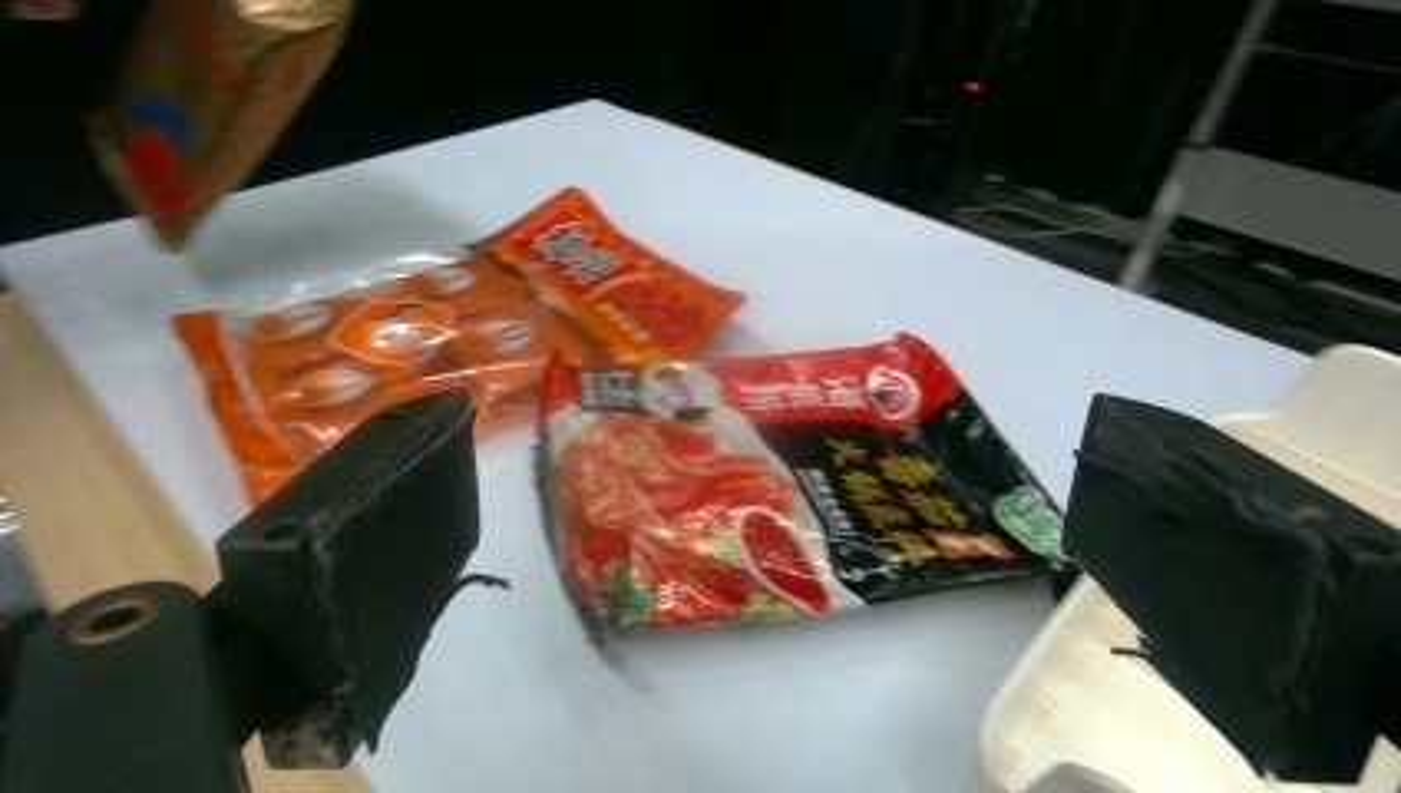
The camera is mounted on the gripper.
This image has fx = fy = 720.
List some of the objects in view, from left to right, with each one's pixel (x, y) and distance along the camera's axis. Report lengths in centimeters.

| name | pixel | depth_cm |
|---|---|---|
| brown snack bag | [203, 90] | 35.3 |
| orange food packet | [285, 381] | 33.1 |
| red sauce packet | [632, 299] | 41.8 |
| red black food packet | [725, 490] | 28.8 |
| white plastic tray | [1068, 698] | 24.0 |

